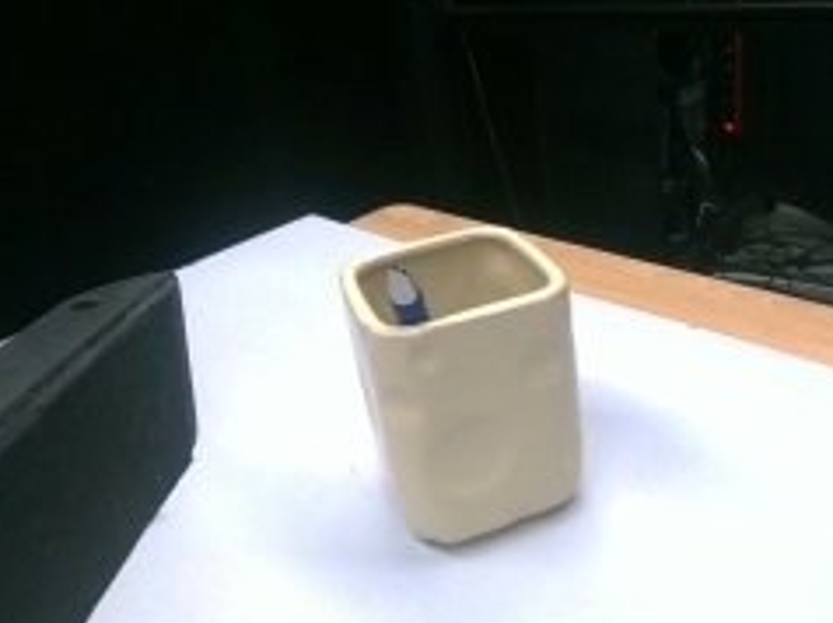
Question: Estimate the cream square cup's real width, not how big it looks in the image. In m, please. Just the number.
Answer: 0.080

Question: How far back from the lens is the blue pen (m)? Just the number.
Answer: 0.265

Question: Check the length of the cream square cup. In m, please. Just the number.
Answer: 0.126

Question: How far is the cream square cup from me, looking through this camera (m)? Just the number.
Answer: 0.283

